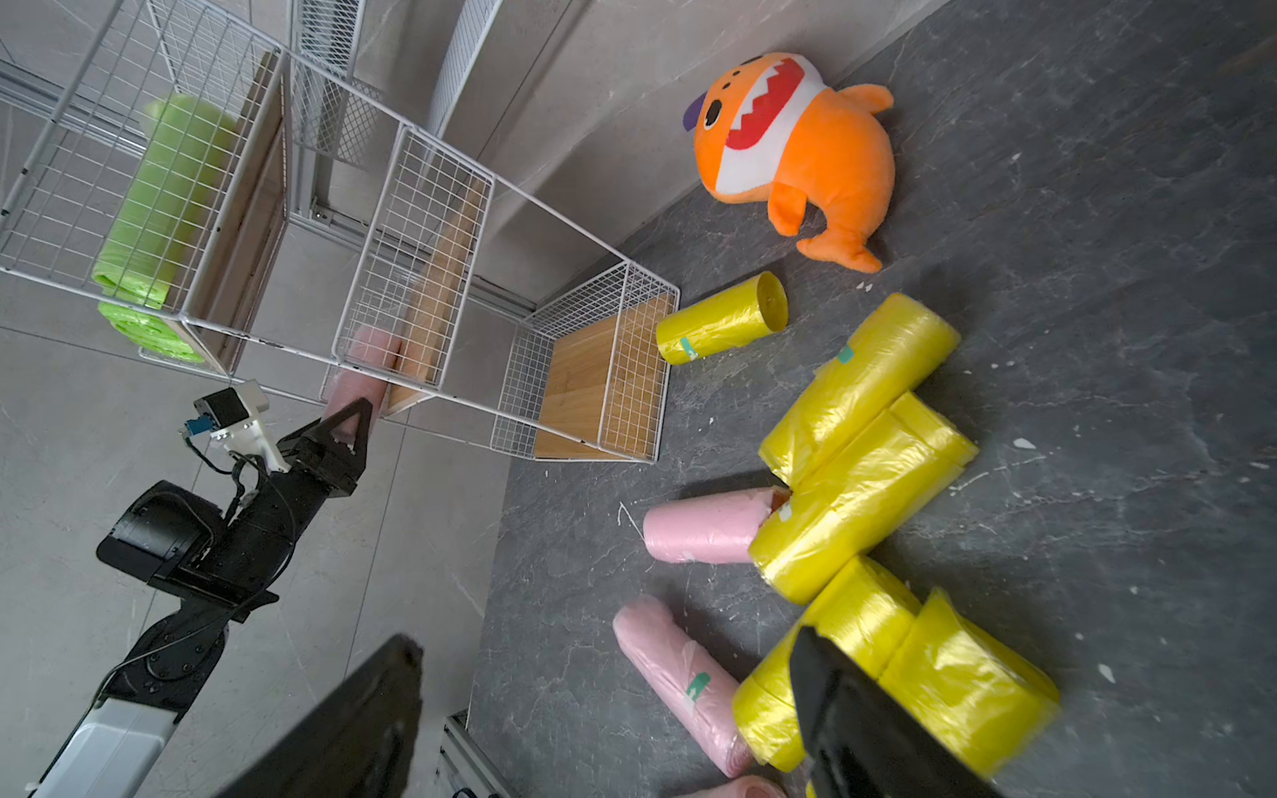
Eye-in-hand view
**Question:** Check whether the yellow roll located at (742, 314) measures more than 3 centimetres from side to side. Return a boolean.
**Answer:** true

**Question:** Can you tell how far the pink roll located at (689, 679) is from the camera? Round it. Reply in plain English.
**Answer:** Approximately 34 centimetres.

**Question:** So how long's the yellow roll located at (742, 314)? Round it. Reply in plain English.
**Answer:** Approximately 13 centimetres.

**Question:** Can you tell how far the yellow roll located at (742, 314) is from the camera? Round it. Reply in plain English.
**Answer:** It's about 39 centimetres away.

